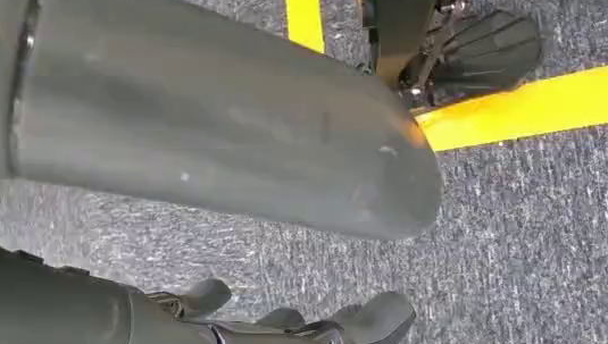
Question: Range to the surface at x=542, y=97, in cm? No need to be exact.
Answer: It's roughly 54 centimetres from the lens.

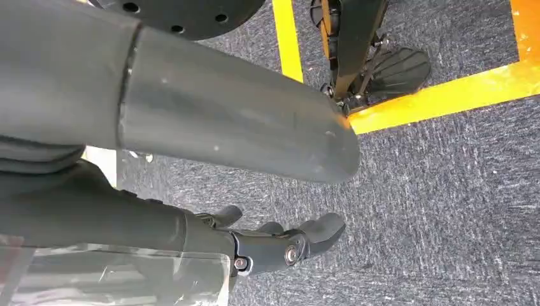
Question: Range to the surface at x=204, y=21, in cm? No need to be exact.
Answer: It's roughly 19 centimetres from the lens.

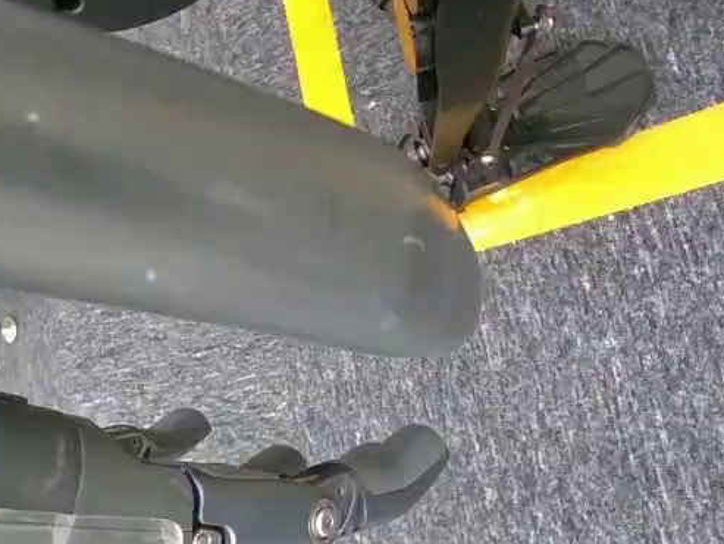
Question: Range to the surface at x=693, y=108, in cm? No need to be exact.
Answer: It's roughly 53 centimetres from the lens.

